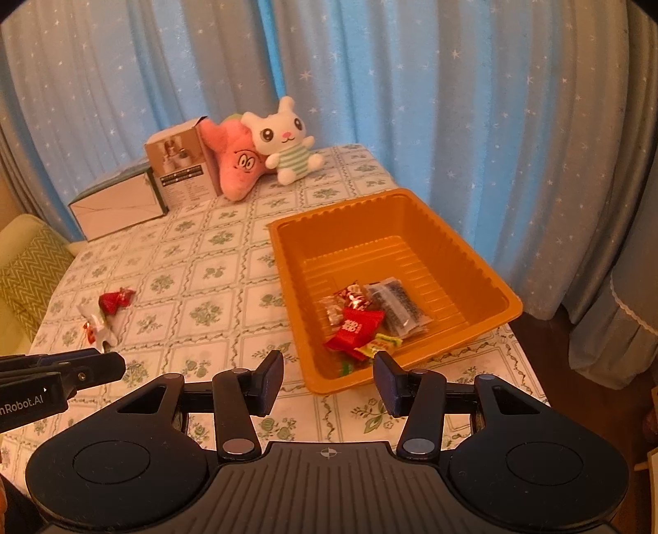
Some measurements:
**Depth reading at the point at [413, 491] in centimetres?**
4.4 centimeters

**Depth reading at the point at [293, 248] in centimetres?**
43.7 centimeters

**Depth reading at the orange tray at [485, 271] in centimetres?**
29.5 centimeters

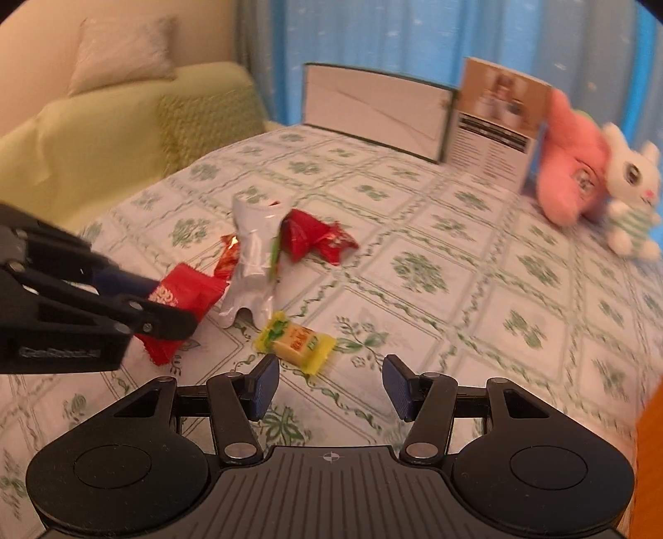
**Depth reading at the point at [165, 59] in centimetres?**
86.3 centimeters

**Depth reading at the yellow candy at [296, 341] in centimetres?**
18.5 centimeters

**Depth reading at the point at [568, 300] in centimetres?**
23.5 centimeters

